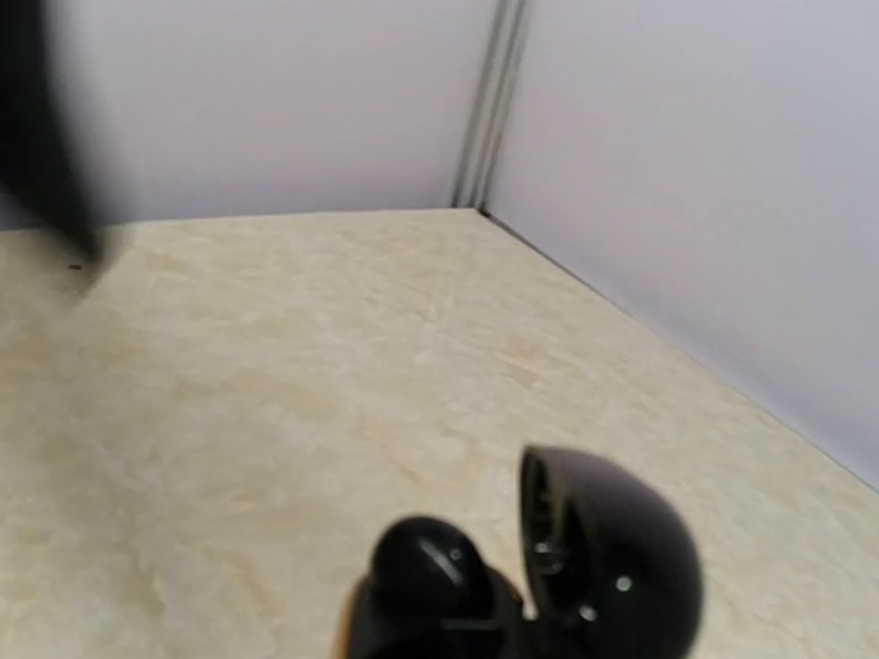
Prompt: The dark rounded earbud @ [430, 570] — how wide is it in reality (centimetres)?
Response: 1.5

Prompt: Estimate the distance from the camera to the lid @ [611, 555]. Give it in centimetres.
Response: 8.1

